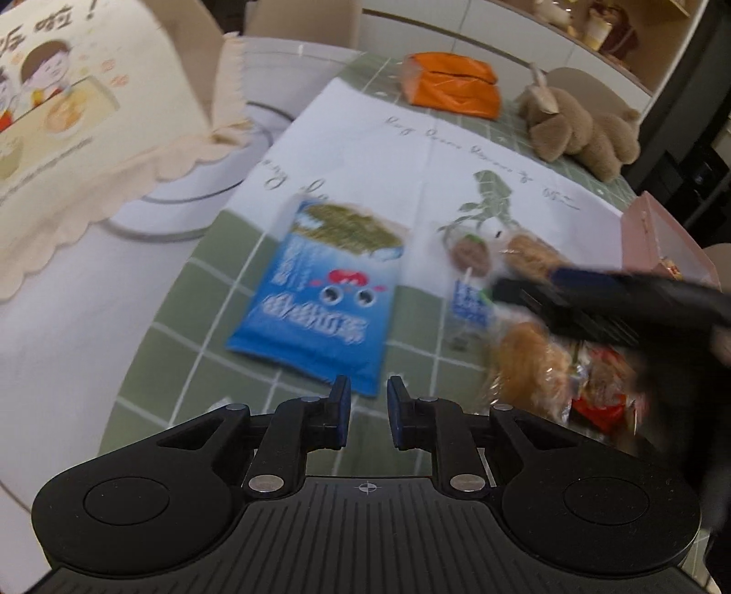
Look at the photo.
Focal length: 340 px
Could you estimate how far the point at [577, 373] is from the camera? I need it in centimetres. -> Around 22.6 centimetres
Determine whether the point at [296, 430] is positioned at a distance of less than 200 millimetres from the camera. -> Yes
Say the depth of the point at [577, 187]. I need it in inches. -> Around 16.6 inches
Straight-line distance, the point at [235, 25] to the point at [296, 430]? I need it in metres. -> Around 1.589 metres
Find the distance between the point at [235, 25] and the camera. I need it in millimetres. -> Around 1002 millimetres
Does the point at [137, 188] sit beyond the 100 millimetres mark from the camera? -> Yes
